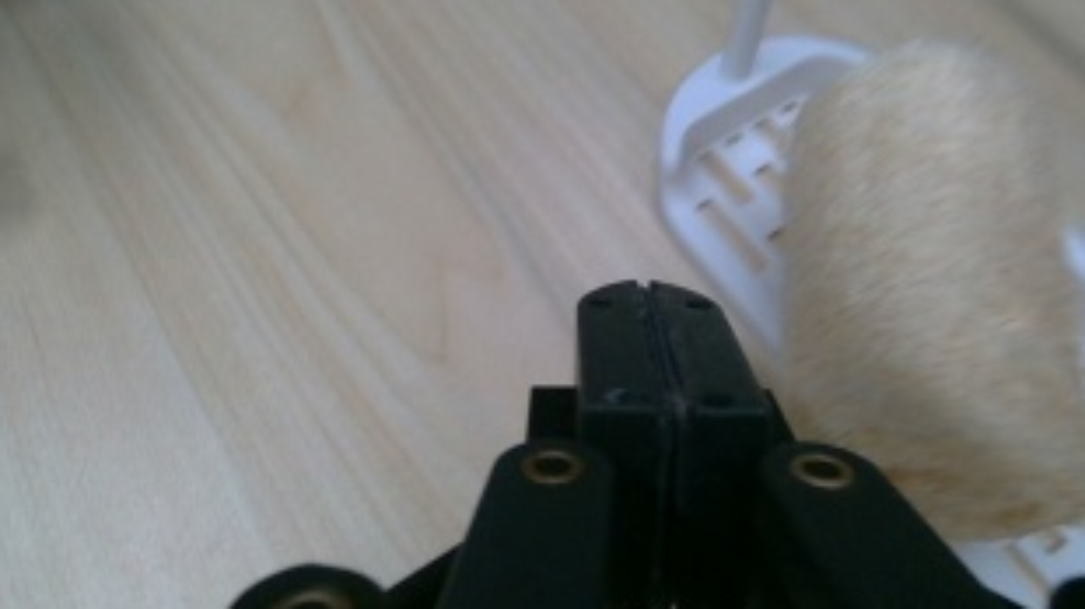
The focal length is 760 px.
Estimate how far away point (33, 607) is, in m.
0.15
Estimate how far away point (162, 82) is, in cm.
20.5
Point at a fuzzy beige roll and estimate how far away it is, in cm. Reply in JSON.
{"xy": [929, 316], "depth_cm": 12.6}
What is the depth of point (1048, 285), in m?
0.12
